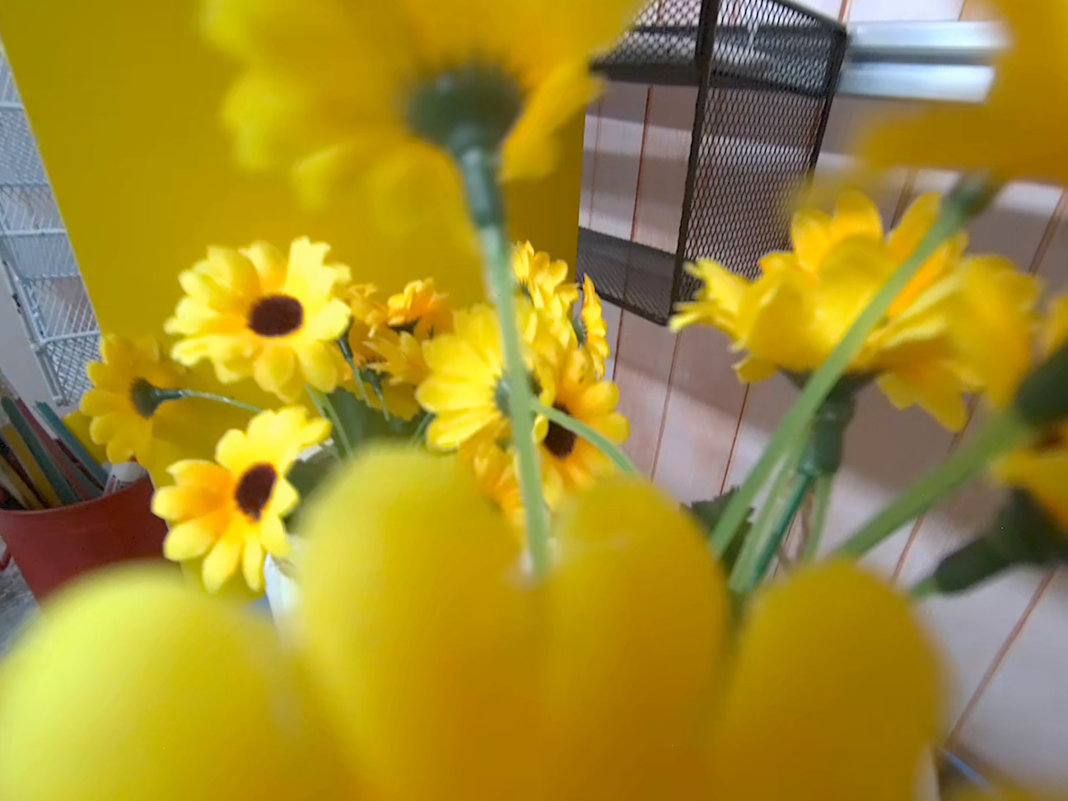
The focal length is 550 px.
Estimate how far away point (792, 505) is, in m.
0.09
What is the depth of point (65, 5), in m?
0.14
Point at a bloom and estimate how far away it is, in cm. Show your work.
Pixel: (258, 313)
Edges: (256, 243), (258, 385)
Size in pixels = √((258 - 256)² + (385 - 243)²) = 142 px
Actual size ≈ 3.5 cm
Distance from the camera = focal length × actual size / size in pixels = 550 × 3.5 / 142 = 13.6 cm
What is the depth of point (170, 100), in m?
0.16
